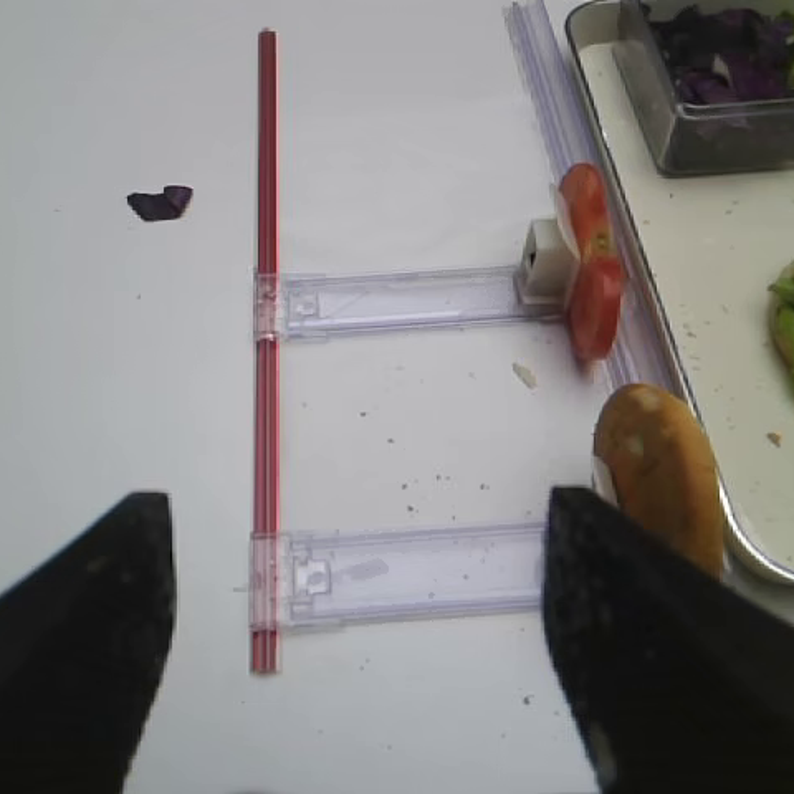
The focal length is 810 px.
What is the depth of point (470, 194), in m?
0.449
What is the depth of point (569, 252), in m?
0.361
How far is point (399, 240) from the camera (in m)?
0.432
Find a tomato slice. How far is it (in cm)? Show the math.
Position in the image: (593, 315)
Endpoints: (586, 361), (601, 257)
Span in the image = sqrt((601 - 586)^2 + (361 - 257)^2) = 105 px
Actual span: about 4.7 cm
Distance from the camera = focal length * actual span / span in the image = 810 * 4.7 / 105 = 36.3 cm
